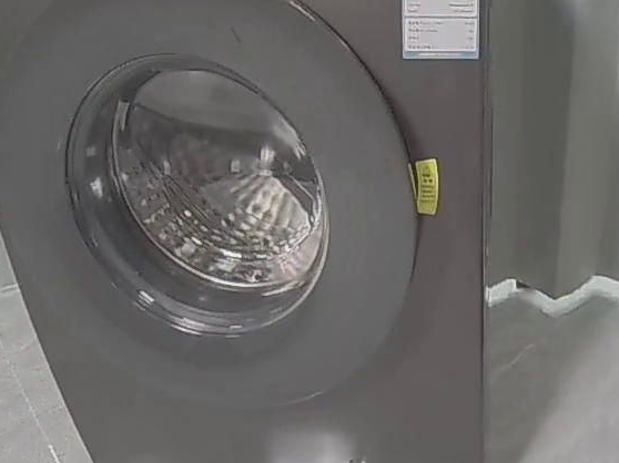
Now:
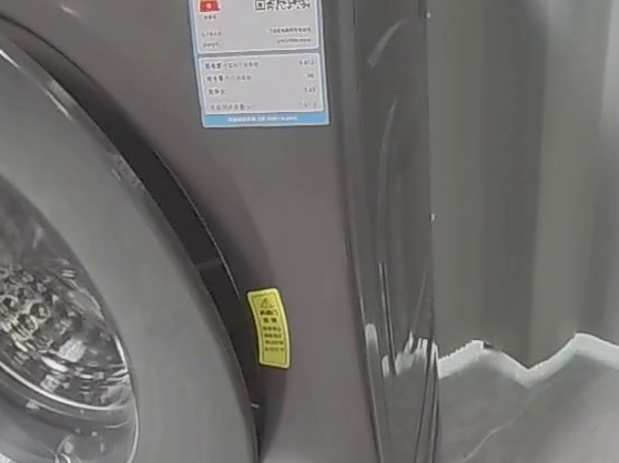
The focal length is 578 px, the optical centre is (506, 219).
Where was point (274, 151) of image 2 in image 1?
[446, 73]
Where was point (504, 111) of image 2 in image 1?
[539, 85]
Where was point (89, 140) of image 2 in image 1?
[346, 58]
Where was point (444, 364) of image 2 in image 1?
[490, 294]
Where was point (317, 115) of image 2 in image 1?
[472, 55]
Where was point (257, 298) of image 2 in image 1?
[422, 165]
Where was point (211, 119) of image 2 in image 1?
[408, 53]
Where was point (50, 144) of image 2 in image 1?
[314, 61]
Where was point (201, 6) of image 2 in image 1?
out of view
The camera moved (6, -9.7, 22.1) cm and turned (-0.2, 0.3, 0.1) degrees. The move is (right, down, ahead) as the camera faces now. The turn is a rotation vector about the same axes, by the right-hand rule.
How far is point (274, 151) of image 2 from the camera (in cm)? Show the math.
In image 1: (446, 73)
Lens distortion: too large to triangulate
Depth by eye: about 27.9 cm
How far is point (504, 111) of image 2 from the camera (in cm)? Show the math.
In image 1: (539, 85)
Lens distortion: small
Corrected for the turn = (539, 85) rotated by (0.2, -0.3, -0.1) degrees = (536, 83)
Parallax in x = 536 - 504 = 32 px
Pixels from centre = 536 - 506 = 30 px
Depth = (focal length * move right - pixels from centre * move ahead) / parallax = (578 * 6 - 30 * 22.1) / 32 = (3468 - 663) / 32 = 2805 / 32 = 87.7 cm
